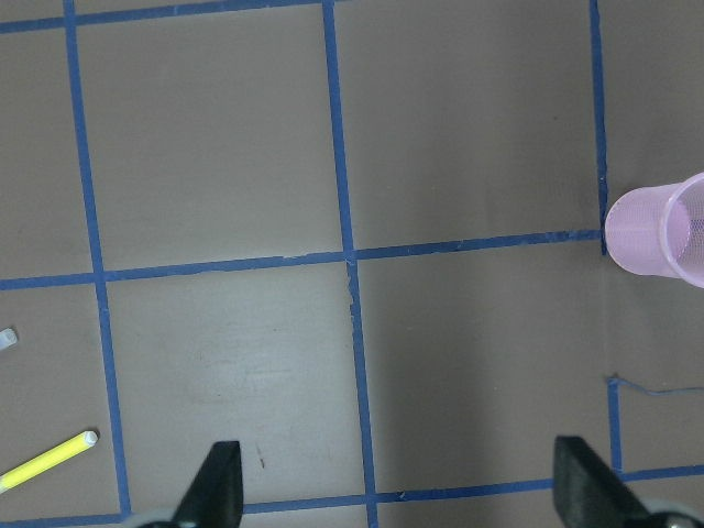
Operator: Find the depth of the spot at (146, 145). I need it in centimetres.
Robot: approx. 46.9 centimetres
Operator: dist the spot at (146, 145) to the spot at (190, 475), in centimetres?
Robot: approx. 32.4 centimetres
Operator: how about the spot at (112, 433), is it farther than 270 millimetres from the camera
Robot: yes
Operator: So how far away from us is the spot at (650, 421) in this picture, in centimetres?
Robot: approx. 49.4 centimetres
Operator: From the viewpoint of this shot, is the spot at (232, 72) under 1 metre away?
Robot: yes
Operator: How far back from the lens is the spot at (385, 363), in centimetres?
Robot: approx. 49.5 centimetres
